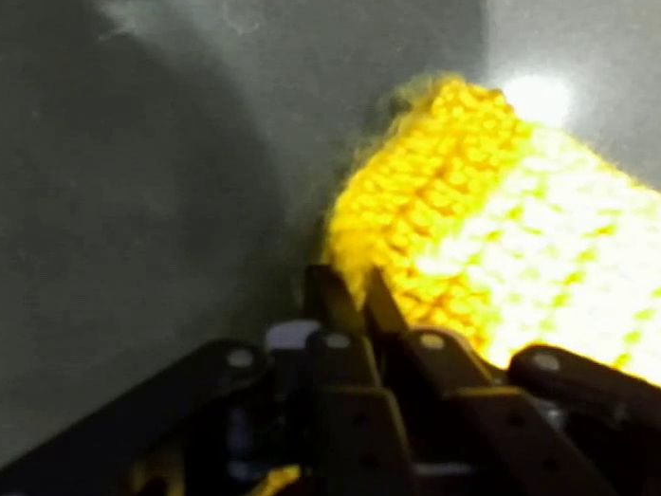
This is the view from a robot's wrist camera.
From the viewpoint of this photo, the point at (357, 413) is 0.10 m away.
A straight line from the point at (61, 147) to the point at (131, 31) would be 0.03 m long.
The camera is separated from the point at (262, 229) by 0.18 m.
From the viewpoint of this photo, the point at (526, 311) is 0.18 m away.
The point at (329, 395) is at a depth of 0.11 m.
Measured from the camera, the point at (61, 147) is 0.16 m away.
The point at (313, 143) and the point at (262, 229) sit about 0.03 m from each other.
